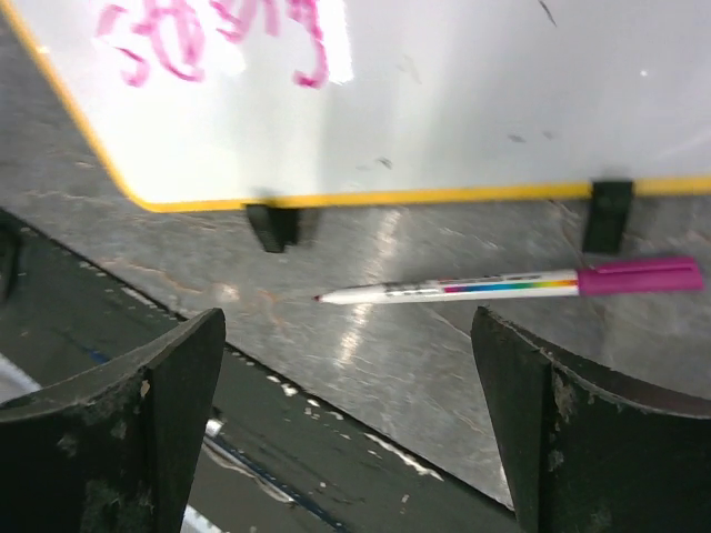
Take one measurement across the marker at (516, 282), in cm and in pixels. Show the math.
Actual size: about 16.2 cm
Edges: (330, 292), (700, 273)
Size in the image = sqrt((700 - 330)^2 + (292 - 273)^2) = 370 px
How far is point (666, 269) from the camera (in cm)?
16.7
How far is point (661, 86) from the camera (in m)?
0.129
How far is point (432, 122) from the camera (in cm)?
16.3
